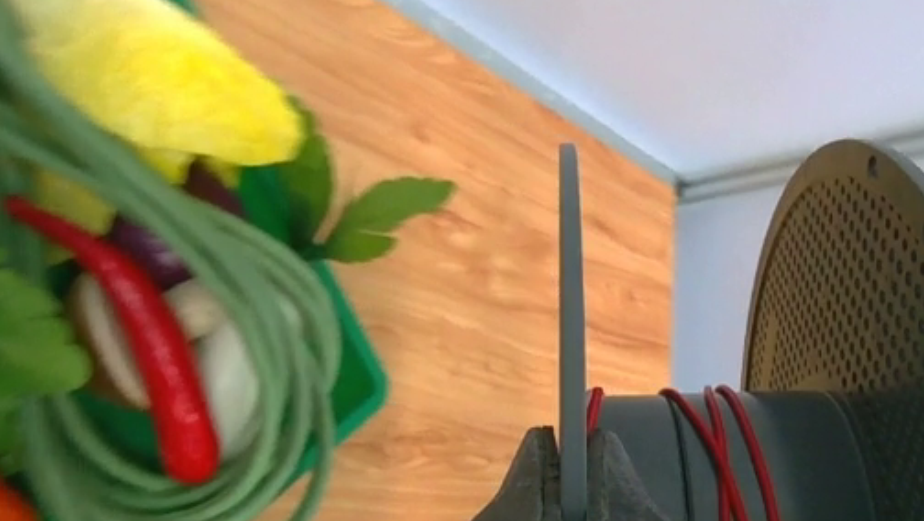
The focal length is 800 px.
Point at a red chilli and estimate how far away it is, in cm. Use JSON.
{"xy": [154, 334], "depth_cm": 37.7}
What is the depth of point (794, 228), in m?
0.192
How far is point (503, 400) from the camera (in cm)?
68.7
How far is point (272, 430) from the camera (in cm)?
40.7
